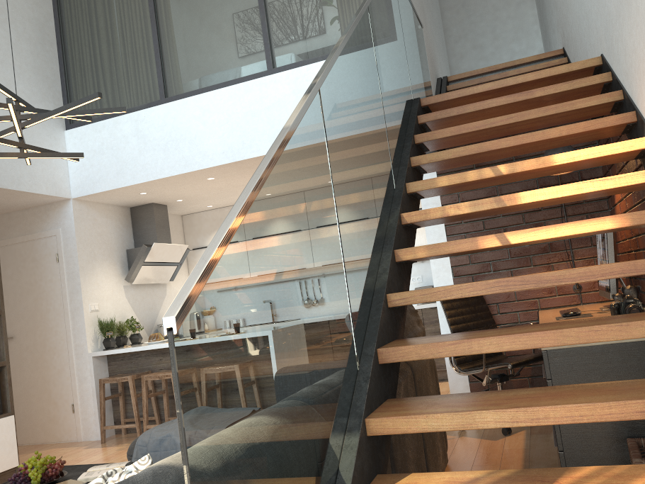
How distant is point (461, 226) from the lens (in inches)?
198

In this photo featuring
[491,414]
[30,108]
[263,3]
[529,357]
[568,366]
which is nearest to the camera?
[491,414]

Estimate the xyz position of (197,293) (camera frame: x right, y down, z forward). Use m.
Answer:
(-0.22, 0.09, 1.13)

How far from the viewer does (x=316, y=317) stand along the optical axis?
5.63 feet

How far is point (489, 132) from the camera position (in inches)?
142

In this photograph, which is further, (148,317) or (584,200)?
(148,317)

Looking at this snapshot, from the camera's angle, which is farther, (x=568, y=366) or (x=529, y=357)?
(x=529, y=357)

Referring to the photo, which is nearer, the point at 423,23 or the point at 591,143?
the point at 591,143

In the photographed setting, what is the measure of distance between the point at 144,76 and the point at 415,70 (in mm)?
2933

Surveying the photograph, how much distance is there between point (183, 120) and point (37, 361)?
288cm

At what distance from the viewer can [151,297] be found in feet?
23.9

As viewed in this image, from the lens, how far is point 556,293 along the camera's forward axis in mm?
4788

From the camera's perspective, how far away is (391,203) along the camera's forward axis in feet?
9.63

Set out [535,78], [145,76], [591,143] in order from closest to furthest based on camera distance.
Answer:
[535,78], [591,143], [145,76]

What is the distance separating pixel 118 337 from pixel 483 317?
3.75 m

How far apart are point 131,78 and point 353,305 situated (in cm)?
489

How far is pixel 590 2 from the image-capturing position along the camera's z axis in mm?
3900

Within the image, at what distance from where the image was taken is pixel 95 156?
620 centimetres

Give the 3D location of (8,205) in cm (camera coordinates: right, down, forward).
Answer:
(-310, -36, 616)

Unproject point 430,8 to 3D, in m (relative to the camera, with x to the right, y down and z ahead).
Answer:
(1.19, -2.56, 6.93)

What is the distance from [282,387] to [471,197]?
3.87 metres

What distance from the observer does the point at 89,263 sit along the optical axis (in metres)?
6.37

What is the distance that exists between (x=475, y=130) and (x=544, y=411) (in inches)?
84.0
